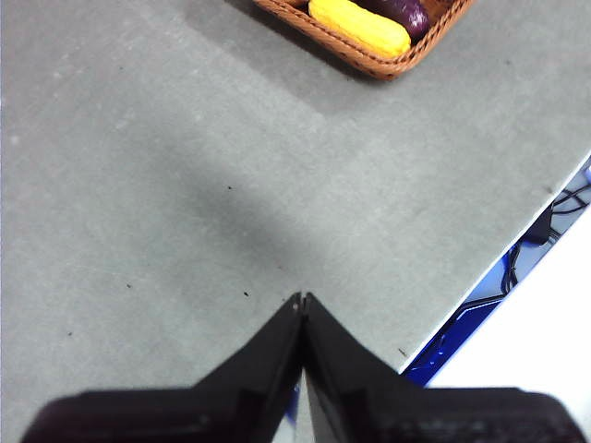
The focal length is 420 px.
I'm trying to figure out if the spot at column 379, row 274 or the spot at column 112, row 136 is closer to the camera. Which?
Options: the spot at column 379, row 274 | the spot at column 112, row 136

the spot at column 379, row 274

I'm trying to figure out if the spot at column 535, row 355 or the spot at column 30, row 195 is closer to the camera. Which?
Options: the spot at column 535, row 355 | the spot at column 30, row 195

the spot at column 535, row 355

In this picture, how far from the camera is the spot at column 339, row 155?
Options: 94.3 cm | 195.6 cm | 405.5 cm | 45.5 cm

45.5 cm

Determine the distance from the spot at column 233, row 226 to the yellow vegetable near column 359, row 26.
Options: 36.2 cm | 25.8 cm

25.8 cm

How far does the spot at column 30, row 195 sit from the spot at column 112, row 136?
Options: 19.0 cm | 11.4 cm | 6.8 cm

11.4 cm

